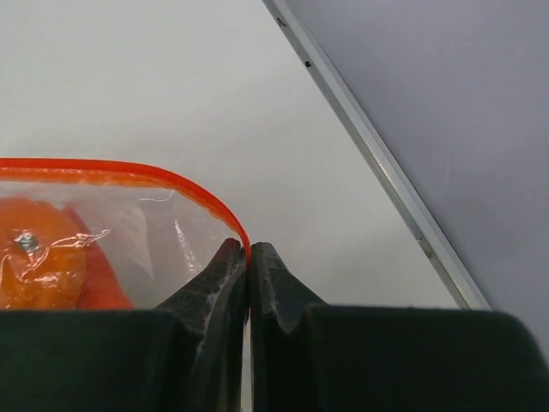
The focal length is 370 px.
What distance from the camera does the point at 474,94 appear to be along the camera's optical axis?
263mm

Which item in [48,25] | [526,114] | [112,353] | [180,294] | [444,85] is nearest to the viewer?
[112,353]

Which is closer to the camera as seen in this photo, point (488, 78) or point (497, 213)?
point (488, 78)

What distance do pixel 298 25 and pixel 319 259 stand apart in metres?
0.239

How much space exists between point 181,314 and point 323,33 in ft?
1.224

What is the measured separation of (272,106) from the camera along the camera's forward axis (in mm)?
346

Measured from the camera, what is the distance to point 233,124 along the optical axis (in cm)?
33.9

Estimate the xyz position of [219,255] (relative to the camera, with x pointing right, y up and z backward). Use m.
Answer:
(-0.019, -0.017, -0.126)

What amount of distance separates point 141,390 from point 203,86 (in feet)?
1.121

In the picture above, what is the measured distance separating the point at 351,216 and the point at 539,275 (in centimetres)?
14.7

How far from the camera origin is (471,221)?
0.327m

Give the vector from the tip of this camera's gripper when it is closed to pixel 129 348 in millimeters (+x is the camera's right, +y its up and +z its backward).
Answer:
(-3, 5, 116)

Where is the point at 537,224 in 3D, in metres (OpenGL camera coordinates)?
(0.186, -0.013, -0.271)

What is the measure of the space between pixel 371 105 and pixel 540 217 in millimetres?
176

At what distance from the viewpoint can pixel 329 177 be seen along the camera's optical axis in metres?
0.334

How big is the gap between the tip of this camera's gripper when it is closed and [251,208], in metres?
0.175

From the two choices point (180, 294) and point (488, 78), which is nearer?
point (180, 294)

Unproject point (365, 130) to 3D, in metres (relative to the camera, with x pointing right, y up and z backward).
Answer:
(0.087, 0.072, -0.358)

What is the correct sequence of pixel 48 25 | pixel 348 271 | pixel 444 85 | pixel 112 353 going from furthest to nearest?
pixel 48 25 > pixel 348 271 > pixel 444 85 > pixel 112 353

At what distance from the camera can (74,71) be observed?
0.339m

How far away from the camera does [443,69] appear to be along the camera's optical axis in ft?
0.902

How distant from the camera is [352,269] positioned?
12.50 inches

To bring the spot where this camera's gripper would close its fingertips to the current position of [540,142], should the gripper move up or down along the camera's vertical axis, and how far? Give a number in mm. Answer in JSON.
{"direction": "up", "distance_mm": 58}

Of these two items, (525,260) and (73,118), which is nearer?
(525,260)

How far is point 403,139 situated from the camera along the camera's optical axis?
35.4cm

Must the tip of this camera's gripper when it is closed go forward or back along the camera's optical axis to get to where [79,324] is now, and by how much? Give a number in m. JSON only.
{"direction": "back", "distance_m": 0.116}

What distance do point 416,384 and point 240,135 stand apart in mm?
319
